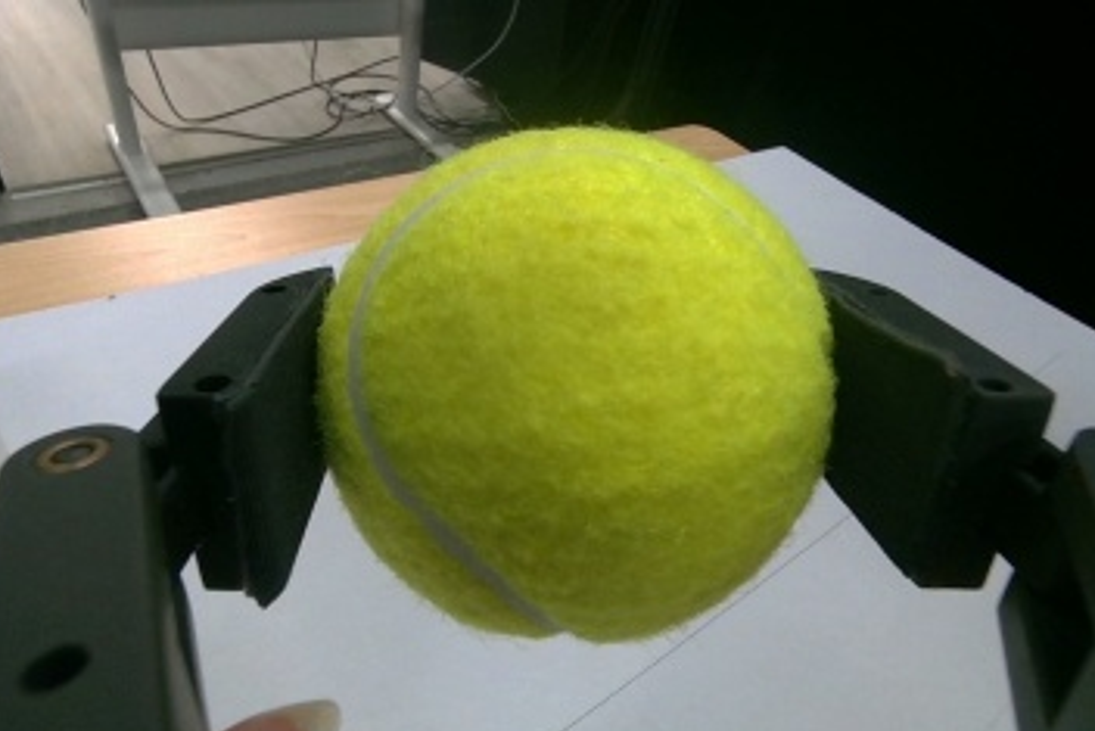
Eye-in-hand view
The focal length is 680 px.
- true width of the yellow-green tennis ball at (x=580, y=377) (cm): 6.9
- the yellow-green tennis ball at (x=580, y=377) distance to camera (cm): 7.6
